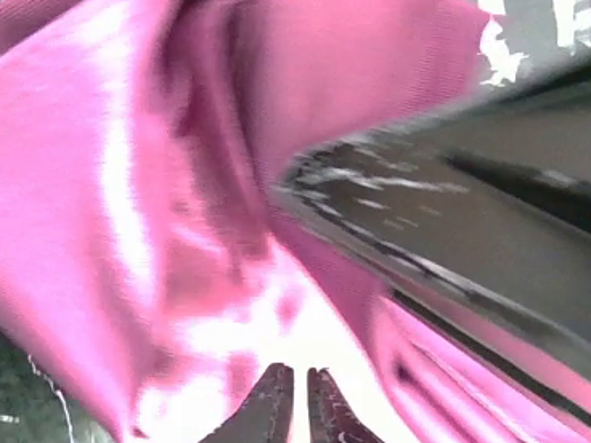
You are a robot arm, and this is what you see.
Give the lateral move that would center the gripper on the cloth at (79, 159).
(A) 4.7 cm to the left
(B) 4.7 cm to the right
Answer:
A
